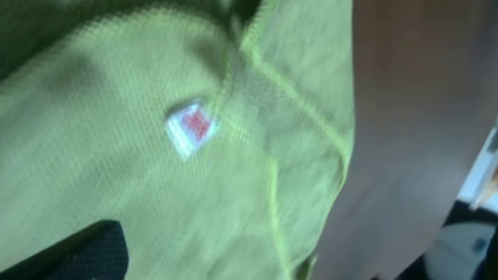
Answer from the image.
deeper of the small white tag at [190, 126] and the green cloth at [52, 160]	the small white tag
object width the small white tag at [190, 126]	1.8 cm
